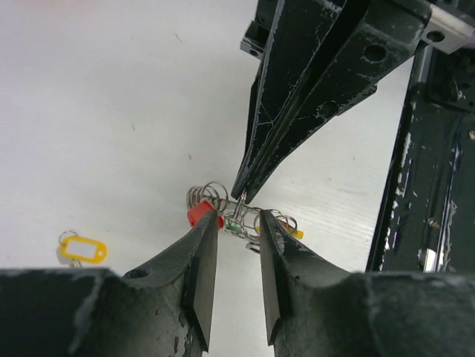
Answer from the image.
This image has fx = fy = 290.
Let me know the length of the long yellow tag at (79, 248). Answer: 1.9 inches
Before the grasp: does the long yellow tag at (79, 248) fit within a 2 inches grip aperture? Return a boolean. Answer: True
